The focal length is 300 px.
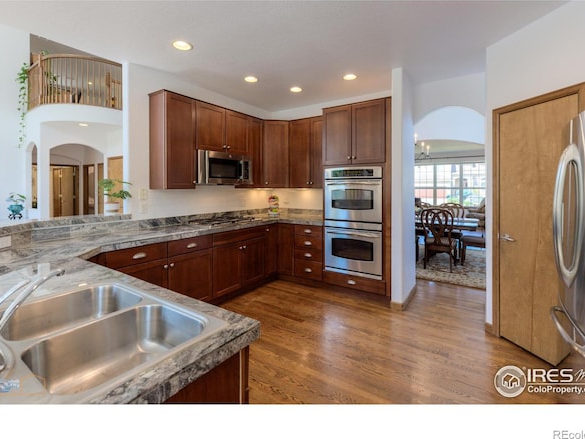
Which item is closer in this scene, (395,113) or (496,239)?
(496,239)

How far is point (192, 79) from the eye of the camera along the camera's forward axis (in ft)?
11.6

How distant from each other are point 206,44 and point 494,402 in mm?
3419

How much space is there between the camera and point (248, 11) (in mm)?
2189

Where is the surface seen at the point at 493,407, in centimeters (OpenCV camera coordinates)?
(61, 57, 91)

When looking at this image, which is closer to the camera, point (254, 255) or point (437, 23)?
point (437, 23)

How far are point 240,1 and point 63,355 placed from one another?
7.40 feet

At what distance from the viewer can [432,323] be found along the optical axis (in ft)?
9.60

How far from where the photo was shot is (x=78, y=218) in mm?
2857

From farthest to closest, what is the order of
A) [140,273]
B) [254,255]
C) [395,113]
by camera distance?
[254,255] → [395,113] → [140,273]

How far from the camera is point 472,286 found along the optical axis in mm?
3964

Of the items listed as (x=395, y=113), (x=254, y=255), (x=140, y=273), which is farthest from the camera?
(x=254, y=255)

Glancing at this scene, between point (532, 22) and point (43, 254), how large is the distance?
3.91 meters

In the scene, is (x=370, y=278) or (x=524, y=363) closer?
(x=524, y=363)

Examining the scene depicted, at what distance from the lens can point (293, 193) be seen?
4.85 meters

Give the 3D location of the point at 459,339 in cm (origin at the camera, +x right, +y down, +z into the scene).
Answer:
(144, 104, 259)

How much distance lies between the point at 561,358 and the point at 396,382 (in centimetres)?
117

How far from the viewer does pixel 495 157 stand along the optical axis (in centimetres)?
259

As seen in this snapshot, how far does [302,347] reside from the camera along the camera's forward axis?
2.50 m

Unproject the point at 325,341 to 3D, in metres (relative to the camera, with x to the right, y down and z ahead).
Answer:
(0.28, 1.05, 2.60)

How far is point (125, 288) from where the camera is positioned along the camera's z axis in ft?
4.44

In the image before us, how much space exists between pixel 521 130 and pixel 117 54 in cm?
362

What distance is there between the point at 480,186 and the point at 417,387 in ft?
28.8
